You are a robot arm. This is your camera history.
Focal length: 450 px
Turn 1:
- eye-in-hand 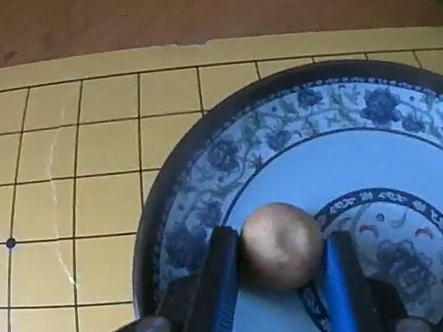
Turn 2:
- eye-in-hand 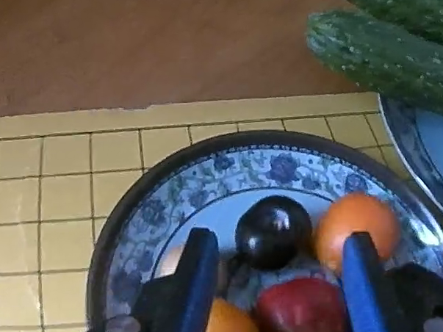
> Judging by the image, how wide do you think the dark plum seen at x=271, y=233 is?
2.8 cm
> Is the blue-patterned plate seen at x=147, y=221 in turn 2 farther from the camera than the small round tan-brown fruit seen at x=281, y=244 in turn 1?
yes
